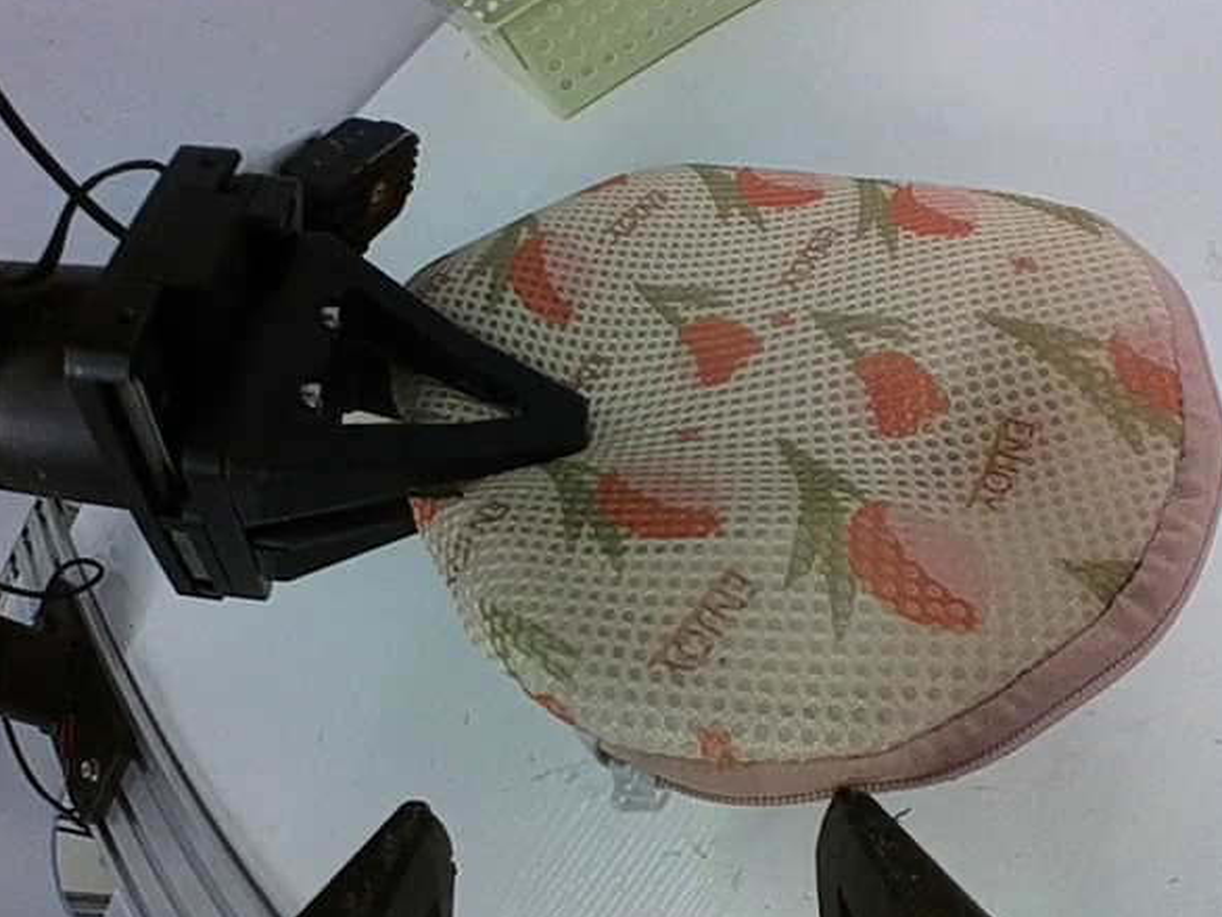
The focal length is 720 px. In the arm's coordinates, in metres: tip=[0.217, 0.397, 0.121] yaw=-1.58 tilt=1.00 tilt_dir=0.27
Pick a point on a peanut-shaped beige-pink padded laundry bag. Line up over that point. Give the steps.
Peanut-shaped beige-pink padded laundry bag: at (890, 496)
Spot straight below the gripper: (803, 822)
Offset right in the picture ≈ 0.042 m
Offset up in the picture ≈ 0.051 m
Picture right, in the arm's axes = (cos(yaw), sin(yaw)) = (cos(-1.58), sin(-1.58)) = (-0.009, -1.000)
Picture up, in the arm's axes = (-sin(yaw), cos(yaw)) = (1.000, -0.009)
Move = offset right × picture right + offset up × picture up = 0.042 × (-0.009, -1.000) + 0.051 × (1.000, -0.009) = (0.051, -0.042) m
Target = tip + move = (0.217, 0.397) + (0.051, -0.042) = (0.268, 0.355) m
Length of the move = √(0.051² + (-0.042)²) = 0.066 m
Lined up to begin with (within 0.02 m)? 0.066 ≥ 0.02, so no
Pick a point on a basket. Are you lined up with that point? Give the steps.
Basket: at (571, 34)
Spot straight below the gripper: (803, 822)
Offset right in the picture ≈ -0.067 m
Offset up in the picture ≈ 0.392 m
Picture right, in the arm's axes = (cos(yaw), sin(yaw)) = (cos(-1.58), sin(-1.58)) = (-0.009, -1.000)
Picture up, in the arm's axes = (-sin(yaw), cos(yaw)) = (1.000, -0.009)
Move = offset right × picture right + offset up × picture up = -0.067 × (-0.009, -1.000) + 0.392 × (1.000, -0.009) = (0.393, 0.063) m
Target = tip + move = (0.217, 0.397) + (0.393, 0.063) = (0.610, 0.460) m
Length of the move = √(0.393² + 0.063²) = 0.398 m
Lined up (within 0.02 m)? 0.398 ≥ 0.02, so no
